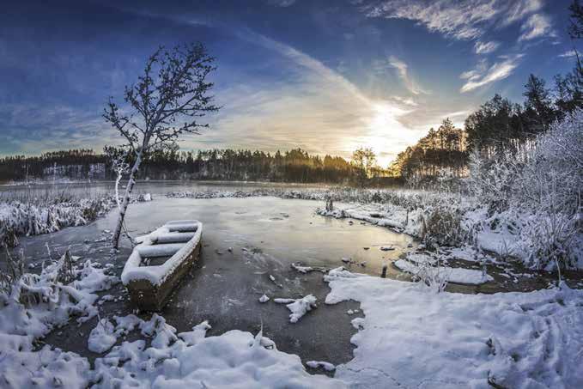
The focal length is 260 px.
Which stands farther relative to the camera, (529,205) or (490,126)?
(490,126)

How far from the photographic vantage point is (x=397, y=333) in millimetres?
4391

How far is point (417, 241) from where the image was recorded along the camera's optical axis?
1147 centimetres

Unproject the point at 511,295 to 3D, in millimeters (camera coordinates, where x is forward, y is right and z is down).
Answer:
(5691, 4753, 2191)

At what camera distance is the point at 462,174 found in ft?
112

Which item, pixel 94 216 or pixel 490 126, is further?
pixel 490 126

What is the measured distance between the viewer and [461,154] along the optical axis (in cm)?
4128

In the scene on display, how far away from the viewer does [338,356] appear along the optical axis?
4.05 m

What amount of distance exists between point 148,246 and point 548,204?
430 inches

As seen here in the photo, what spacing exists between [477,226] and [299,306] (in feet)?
33.2

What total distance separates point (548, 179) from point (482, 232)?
357 centimetres

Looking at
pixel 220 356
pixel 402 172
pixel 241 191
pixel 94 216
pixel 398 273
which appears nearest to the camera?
pixel 220 356

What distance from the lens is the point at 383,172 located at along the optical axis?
71250mm

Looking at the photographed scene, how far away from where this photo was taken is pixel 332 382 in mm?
3406

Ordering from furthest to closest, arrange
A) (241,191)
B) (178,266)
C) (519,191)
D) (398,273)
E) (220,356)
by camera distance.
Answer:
1. (241,191)
2. (519,191)
3. (398,273)
4. (178,266)
5. (220,356)

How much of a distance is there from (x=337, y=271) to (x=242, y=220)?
9.58 m

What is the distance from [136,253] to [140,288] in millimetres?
1473

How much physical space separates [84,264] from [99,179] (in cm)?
8522

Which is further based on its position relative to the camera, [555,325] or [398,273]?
[398,273]

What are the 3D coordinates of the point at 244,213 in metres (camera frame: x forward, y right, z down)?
(18.92, -3.39, 1.36)

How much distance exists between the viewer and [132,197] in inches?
1057

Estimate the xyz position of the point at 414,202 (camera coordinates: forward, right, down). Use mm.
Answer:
(19859, 9264, 583)

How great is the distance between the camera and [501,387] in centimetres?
318
